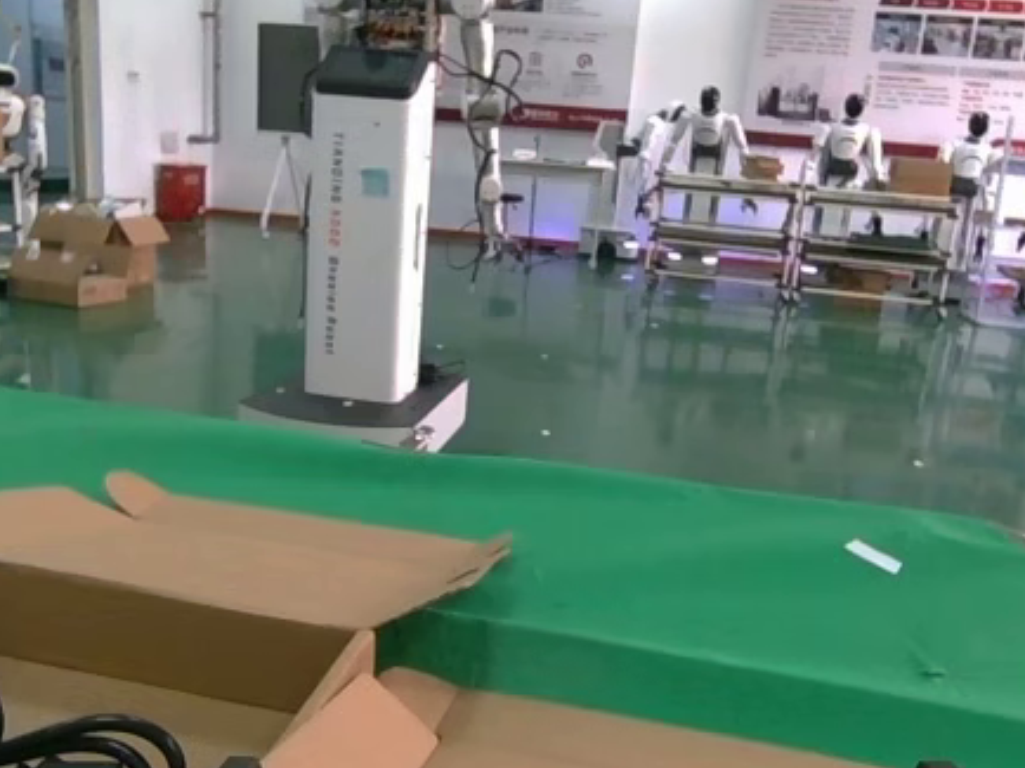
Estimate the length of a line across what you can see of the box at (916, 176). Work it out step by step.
Real span ≈ 33.9 cm
Edges: (892, 174), (951, 179)
Apparent span = √((951 - 892)² + (179 - 174)²) = 59 px
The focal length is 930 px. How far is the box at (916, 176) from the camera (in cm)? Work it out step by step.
Depth = focal length × real span / apparent span = 930 × 33.9 / 59 = 534.4 cm
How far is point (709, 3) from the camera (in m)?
6.038
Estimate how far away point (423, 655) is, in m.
0.512
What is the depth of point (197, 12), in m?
6.736
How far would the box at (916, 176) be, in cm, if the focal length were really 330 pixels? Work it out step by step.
Depth = focal length × real span / apparent span = 330 × 33.9 / 59 = 189.6 cm
